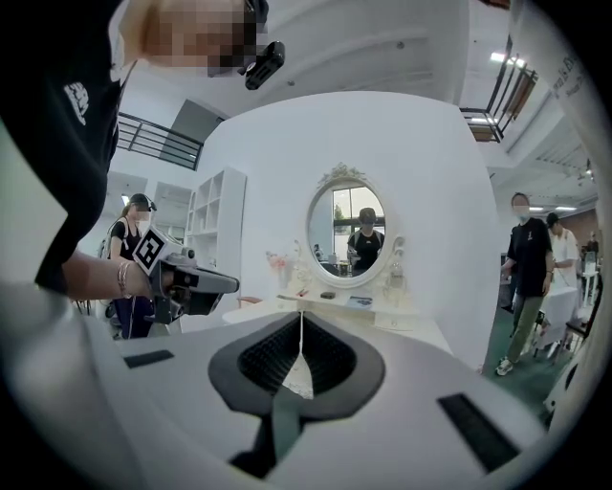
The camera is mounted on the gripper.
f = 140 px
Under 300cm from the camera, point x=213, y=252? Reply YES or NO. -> YES
